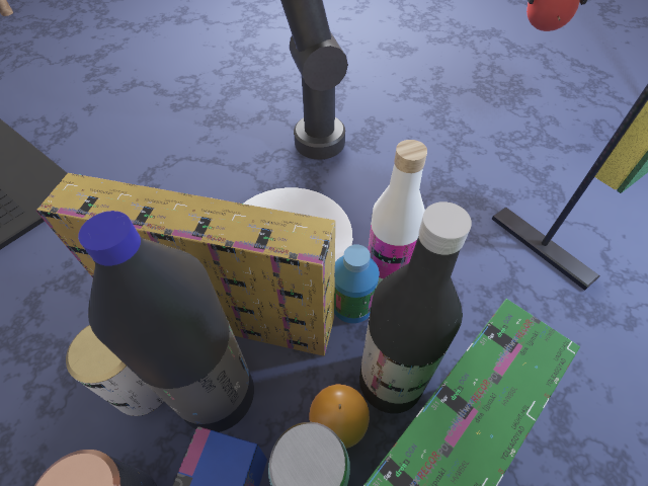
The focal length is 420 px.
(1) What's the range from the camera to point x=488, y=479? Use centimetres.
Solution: 26.1
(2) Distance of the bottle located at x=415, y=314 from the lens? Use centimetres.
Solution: 32.0
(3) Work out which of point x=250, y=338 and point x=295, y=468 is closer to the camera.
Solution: point x=295, y=468
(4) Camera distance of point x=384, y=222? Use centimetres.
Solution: 46.7
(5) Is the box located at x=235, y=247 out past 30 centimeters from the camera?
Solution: yes
